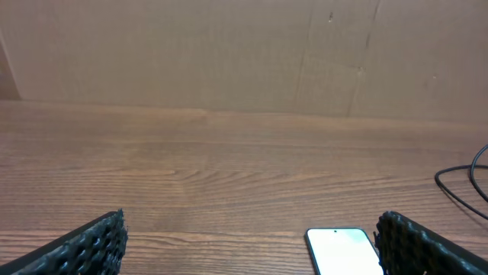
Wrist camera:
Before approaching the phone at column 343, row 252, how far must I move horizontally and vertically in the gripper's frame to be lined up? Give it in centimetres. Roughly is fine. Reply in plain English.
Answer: To center the phone at column 343, row 252 on the tool axis, the gripper moves 11 centimetres to the right and 17 centimetres down.
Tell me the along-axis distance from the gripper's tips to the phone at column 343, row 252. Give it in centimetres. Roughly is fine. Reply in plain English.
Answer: The forward offset of the phone at column 343, row 252 from the gripper's fingertips along the approach axis is 12 centimetres.
